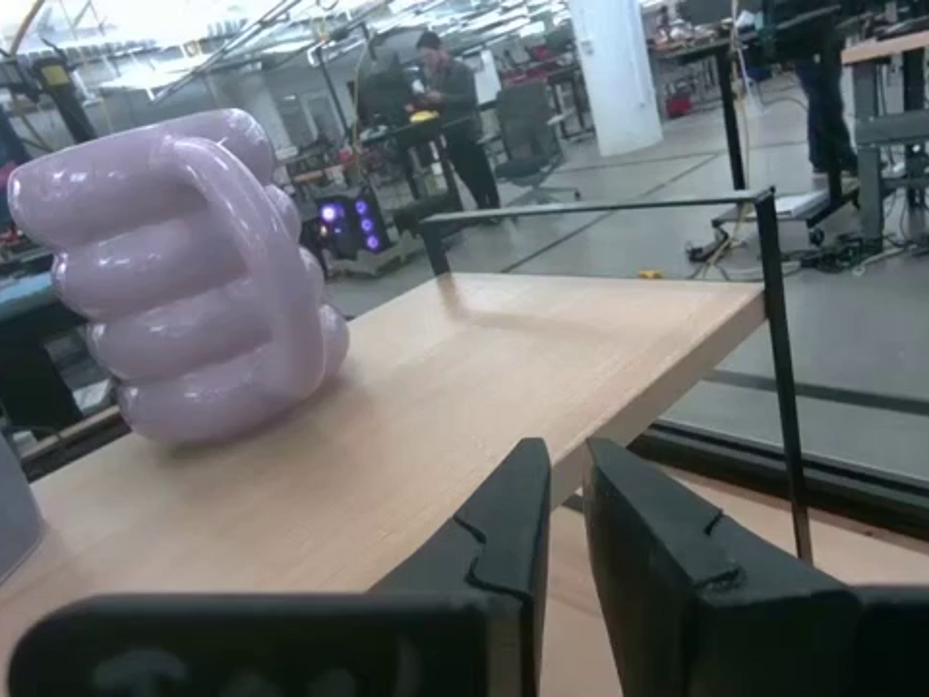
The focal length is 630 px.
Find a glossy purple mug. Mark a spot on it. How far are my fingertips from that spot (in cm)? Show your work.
Where the fingertips would meet: pixel (564, 457), depth: about 10.9 cm
Glossy purple mug: pixel (163, 215), depth: about 19.6 cm
Forward = object depth - fingertip depth = 19.6 - 10.9 = 8.7 cm
Right of the fingertips: about -11.8 cm
Down from the fingertips: about -6.1 cm
Straight-line distance = sqrt(forward^2 + right^2 + down^2) = sqrt(8.7^2 + (-11.8)^2 + (-6.1)^2) = 15.9 cm
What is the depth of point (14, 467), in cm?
19.5
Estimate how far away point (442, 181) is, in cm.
351.0
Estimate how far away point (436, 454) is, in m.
0.182
